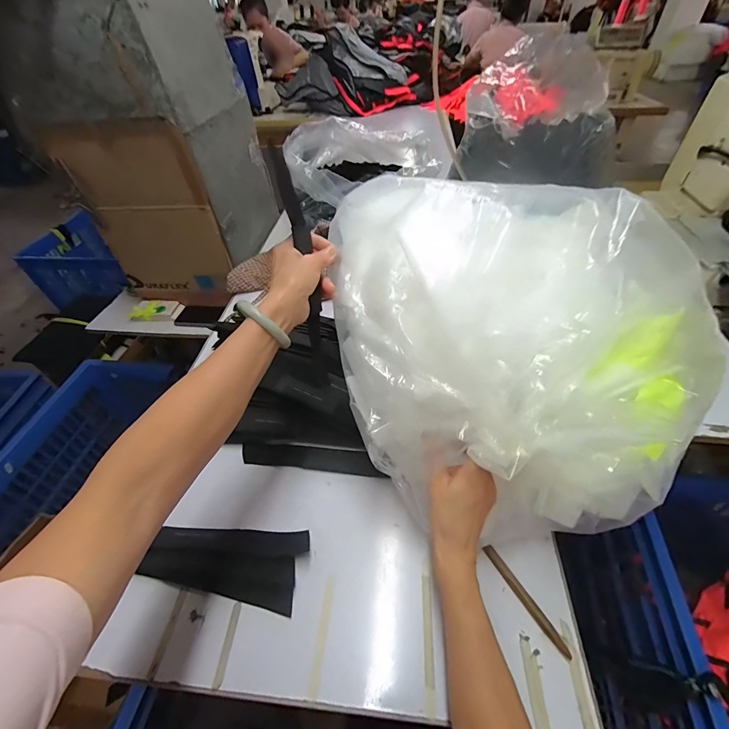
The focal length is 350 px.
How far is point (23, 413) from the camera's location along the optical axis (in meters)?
1.016

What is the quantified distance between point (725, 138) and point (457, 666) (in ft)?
3.731

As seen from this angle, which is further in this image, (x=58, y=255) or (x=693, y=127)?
(x=58, y=255)

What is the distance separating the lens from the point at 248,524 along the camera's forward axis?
48.4 centimetres

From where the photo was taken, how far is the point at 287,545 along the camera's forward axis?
1.508 ft

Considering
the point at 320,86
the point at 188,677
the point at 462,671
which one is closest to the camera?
the point at 462,671

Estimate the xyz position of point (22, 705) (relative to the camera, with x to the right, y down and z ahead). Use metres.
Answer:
(-0.165, 0.164, 0.171)

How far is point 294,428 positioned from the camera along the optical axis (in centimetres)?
57.0

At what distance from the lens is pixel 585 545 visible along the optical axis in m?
0.970

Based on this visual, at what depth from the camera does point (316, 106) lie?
6.330 ft

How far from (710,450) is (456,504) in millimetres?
1311

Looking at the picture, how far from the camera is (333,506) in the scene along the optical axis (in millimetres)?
489

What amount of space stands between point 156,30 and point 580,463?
928 mm

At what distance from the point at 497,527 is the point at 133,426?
40.1cm

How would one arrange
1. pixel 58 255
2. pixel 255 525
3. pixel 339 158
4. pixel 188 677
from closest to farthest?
pixel 188 677, pixel 255 525, pixel 339 158, pixel 58 255

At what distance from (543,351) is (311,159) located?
0.954 meters

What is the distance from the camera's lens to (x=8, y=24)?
0.571 meters

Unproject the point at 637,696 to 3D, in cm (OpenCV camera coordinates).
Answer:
(56.4, 68.5, 73.0)

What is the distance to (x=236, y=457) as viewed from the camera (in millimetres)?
552

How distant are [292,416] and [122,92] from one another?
0.631m

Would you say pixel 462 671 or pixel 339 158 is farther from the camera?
pixel 339 158

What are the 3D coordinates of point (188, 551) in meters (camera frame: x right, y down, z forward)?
(-0.227, 0.241, 0.456)

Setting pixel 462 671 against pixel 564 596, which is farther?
pixel 564 596
